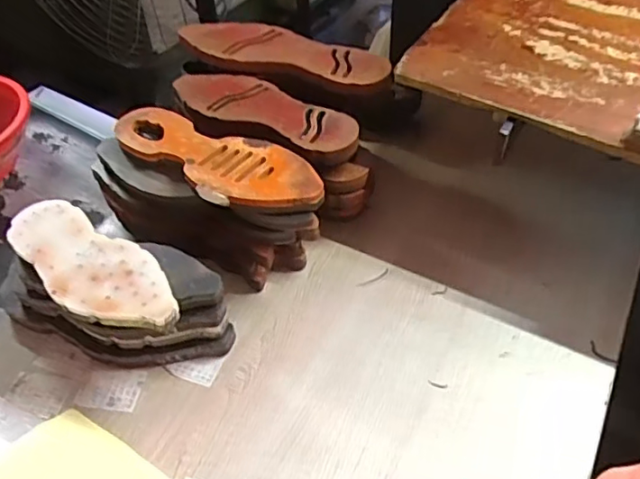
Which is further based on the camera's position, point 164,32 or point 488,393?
point 164,32

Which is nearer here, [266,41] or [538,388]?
[538,388]

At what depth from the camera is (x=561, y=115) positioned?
0.643 metres

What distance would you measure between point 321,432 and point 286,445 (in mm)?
38

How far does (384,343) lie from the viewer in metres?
0.695

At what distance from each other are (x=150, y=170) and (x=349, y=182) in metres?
0.248

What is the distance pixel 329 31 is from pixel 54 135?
158.5 centimetres

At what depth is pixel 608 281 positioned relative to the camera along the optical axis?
0.725 m

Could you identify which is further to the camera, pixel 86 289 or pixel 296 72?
pixel 296 72

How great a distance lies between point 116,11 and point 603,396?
1.001m

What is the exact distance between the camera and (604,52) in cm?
71.5

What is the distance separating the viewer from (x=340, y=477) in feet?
1.895

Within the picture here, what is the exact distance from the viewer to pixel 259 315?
2.377 feet

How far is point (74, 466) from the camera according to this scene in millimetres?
589

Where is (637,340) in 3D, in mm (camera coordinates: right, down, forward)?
(619, 198, 1161)

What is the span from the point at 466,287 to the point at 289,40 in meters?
0.443

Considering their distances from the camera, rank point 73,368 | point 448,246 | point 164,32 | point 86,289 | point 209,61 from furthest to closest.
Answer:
point 164,32
point 209,61
point 448,246
point 73,368
point 86,289

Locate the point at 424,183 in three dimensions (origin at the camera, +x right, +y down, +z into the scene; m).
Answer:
(0.148, -0.080, 0.847)

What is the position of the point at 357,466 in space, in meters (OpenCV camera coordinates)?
(0.037, 0.223, 0.584)

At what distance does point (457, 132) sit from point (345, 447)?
1.758 ft

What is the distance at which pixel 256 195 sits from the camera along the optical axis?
661 millimetres

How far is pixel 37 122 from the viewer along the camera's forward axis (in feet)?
5.204

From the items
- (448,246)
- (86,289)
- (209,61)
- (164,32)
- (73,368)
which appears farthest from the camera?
(164,32)
